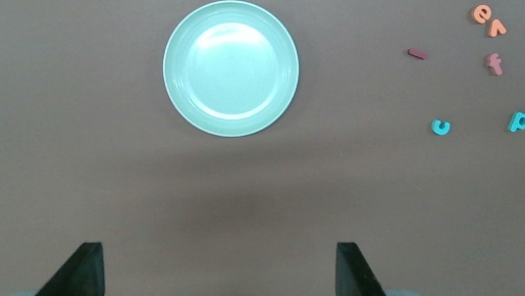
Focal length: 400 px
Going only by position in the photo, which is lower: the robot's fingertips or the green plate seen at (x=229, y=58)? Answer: the robot's fingertips
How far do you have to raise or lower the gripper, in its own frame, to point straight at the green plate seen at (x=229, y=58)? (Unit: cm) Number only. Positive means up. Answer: 8.8
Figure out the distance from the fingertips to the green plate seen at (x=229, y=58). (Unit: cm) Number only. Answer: 44.7
